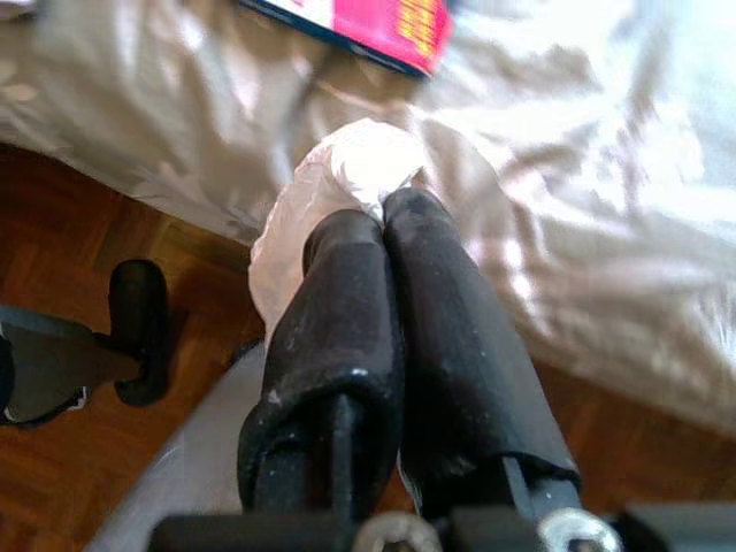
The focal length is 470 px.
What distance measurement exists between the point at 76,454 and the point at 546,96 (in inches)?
31.40

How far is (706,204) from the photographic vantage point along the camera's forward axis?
0.263 metres

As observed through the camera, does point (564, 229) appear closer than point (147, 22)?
No

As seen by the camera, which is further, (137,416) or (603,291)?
(137,416)

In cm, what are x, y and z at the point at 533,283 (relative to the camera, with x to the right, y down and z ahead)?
(10.4, 0.5, 28.4)

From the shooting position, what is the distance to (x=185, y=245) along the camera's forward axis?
0.679 metres

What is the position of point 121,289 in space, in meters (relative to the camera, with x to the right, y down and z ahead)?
(-0.336, 0.018, 0.633)

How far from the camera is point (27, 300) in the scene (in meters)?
0.682

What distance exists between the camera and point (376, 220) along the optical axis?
0.084m

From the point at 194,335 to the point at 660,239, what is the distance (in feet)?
2.016

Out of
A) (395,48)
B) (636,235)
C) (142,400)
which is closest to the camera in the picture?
(395,48)

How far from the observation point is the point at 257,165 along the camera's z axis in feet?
0.858

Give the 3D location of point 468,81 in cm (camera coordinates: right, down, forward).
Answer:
(5.5, -10.2, 24.0)

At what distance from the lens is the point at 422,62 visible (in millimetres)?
229

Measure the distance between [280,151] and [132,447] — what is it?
25.19 inches

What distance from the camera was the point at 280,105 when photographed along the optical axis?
24.2 centimetres

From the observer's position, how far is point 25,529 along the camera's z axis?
0.716 meters

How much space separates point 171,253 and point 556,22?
1.951ft

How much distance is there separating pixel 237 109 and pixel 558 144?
17.5cm

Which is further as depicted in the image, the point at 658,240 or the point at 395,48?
the point at 658,240

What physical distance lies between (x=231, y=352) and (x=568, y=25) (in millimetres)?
606

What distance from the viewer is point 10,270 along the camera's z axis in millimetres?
678

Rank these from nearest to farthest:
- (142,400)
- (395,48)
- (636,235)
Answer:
(395,48), (636,235), (142,400)
